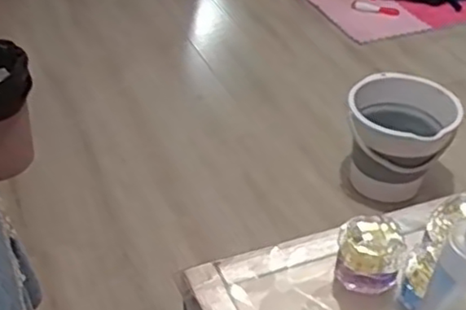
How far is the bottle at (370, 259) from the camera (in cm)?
54.8
